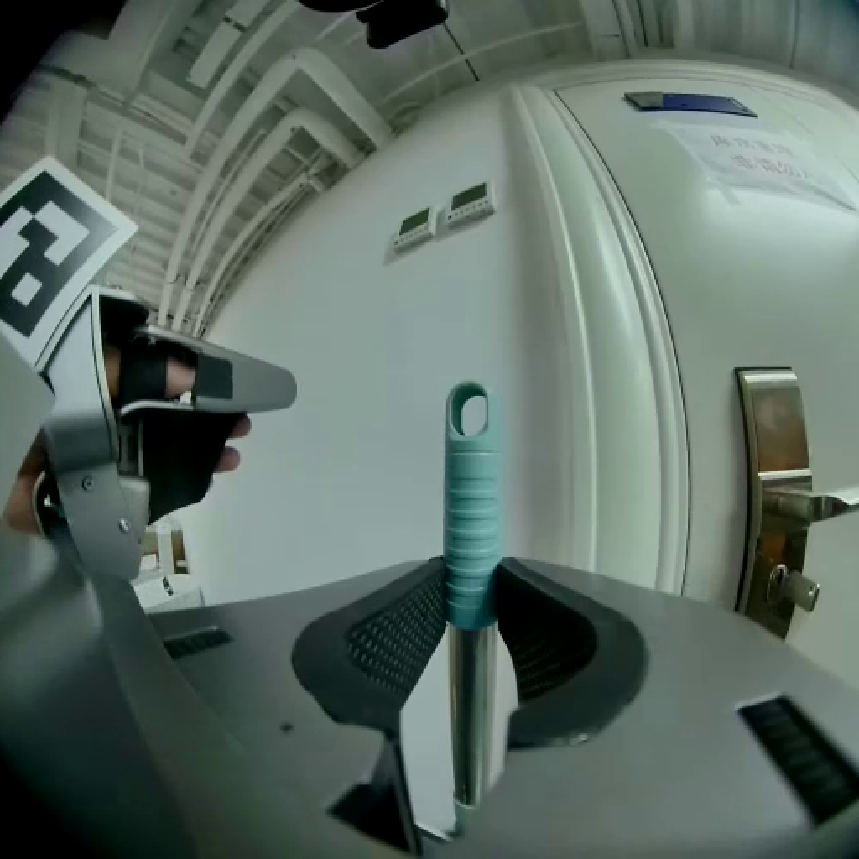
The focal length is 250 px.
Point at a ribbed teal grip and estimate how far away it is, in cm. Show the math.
Location: (472, 505)
Edges: (445, 506), (500, 506)
Apparent span = 500 - 445 = 55 px
True span ≈ 2.2 cm
Distance = focal length × true span / apparent span = 250 × 2.2 / 55 = 10.0 cm
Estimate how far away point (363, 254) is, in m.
0.475
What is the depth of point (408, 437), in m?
0.326
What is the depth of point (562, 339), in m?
0.254
